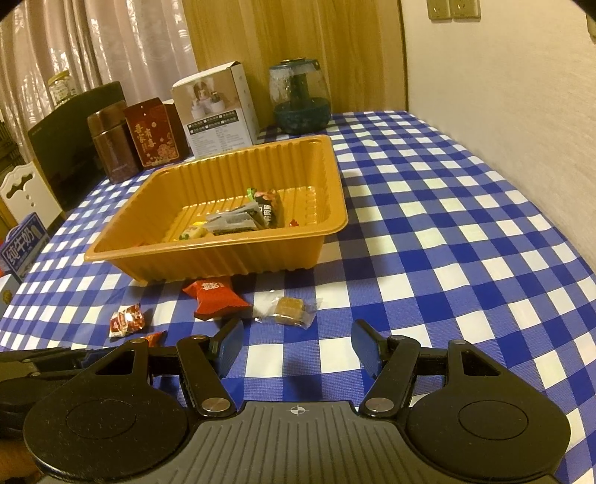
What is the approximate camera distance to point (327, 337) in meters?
0.20

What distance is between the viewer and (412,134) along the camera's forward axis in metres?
0.48

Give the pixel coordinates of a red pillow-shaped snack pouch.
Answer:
[216, 298]

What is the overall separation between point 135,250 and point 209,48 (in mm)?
553

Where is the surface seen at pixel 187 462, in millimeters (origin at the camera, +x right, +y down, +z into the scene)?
(-20, 38, 38)

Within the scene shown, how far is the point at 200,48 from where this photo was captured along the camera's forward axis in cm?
48.8

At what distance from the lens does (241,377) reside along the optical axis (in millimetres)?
187

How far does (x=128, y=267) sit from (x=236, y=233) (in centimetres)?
14.3

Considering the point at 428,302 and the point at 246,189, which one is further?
the point at 246,189

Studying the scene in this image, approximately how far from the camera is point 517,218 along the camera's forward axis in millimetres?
260

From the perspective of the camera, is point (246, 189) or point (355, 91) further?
point (355, 91)

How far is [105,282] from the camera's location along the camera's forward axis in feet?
0.98

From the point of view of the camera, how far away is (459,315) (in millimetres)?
191

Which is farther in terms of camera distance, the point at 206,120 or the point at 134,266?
the point at 206,120

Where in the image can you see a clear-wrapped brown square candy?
(289, 307)

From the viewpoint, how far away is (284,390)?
17.6cm

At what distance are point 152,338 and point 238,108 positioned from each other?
1.481 feet

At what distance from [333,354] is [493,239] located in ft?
0.69

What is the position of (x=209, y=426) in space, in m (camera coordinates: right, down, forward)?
(-0.019, 0.036, 0.049)
